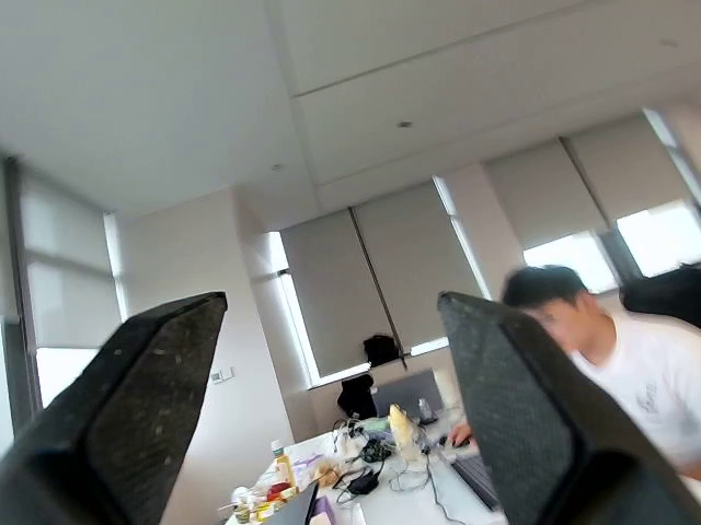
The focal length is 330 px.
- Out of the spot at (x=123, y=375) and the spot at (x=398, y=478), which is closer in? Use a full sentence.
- Checking the spot at (x=123, y=375) against the spot at (x=398, y=478), the one with less depth is the spot at (x=123, y=375).
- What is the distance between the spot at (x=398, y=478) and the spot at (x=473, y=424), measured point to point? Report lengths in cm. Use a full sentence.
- In the real scene, the spot at (x=398, y=478) and the spot at (x=473, y=424) are separated by 114.9 cm, point to point.
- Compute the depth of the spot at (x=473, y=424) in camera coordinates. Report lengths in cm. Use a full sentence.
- Seen from the camera, the spot at (x=473, y=424) lies at a depth of 8.1 cm.
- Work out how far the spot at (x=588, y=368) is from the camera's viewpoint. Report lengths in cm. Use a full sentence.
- The distance between the lens and the spot at (x=588, y=368) is 85.5 cm.
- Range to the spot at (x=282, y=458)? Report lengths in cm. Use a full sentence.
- The camera sees the spot at (x=282, y=458) at a depth of 125.8 cm.
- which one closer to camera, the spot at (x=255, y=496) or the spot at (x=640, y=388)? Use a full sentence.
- Between the spot at (x=255, y=496) and the spot at (x=640, y=388), the one more in the foreground is the spot at (x=640, y=388).
